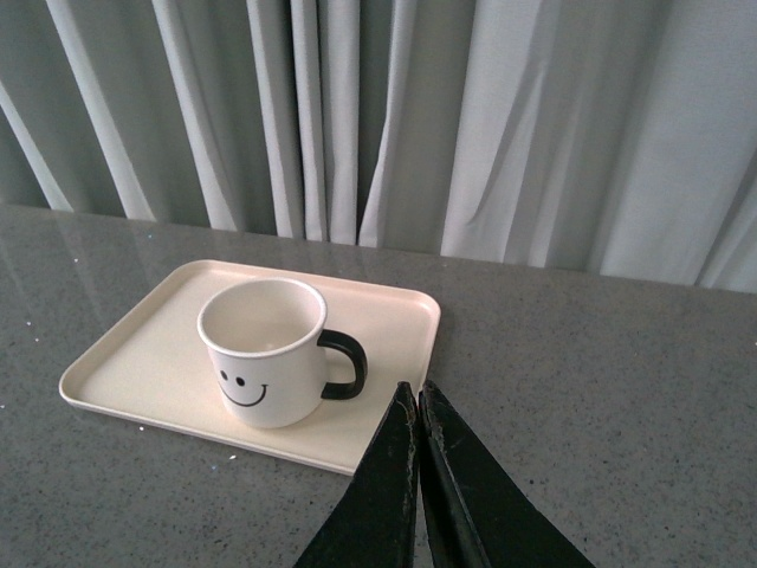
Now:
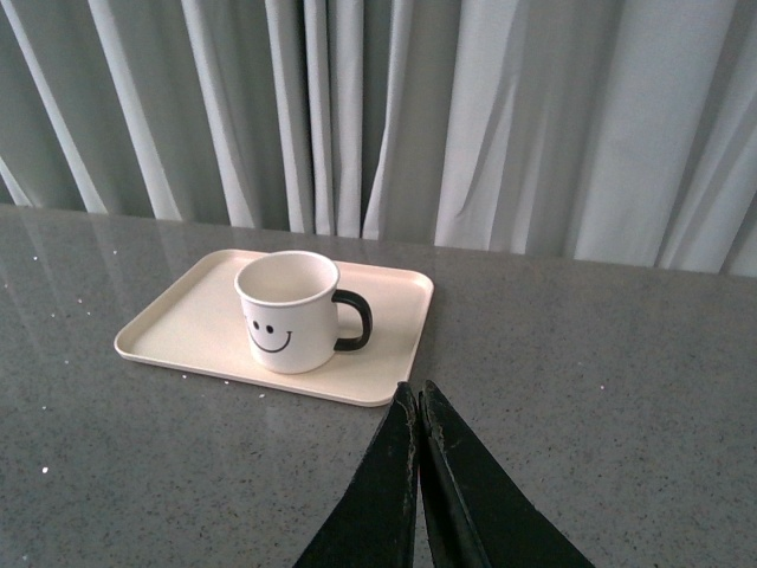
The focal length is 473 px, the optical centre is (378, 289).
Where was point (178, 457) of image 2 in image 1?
[123, 547]
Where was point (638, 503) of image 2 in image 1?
out of view
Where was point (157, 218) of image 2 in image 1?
[128, 217]
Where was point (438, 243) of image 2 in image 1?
[445, 252]
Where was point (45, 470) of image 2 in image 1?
out of view
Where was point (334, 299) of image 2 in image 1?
[320, 343]
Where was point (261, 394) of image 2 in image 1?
[233, 455]
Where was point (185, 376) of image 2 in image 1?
[142, 429]
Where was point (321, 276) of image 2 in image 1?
[305, 313]
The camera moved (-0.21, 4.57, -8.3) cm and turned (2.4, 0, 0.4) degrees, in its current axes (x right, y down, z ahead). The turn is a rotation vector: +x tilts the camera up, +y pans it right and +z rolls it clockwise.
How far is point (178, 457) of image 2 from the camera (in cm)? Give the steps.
In image 1: (123, 547)
Lens distortion: small
Without the rotation = (123, 547) rotated by (-2.4, 0, -0.4) degrees = (119, 575)
Parallax in y = 575 - 457 = 118 px
Pixels from centre = 575 - 289 = 286 px
Depth = (focal length * move down - pixels from centre * move ahead) / parallax = (473 * 4.57 - 286 * (-8.3)) / 118 = (2161.61 - (-2373.8)) / 118 = 4535.41 / 118 = 38.4 cm
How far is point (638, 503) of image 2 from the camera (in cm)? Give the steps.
In image 1: out of view, so can't triangulate
Depth by eye: about 33.6 cm
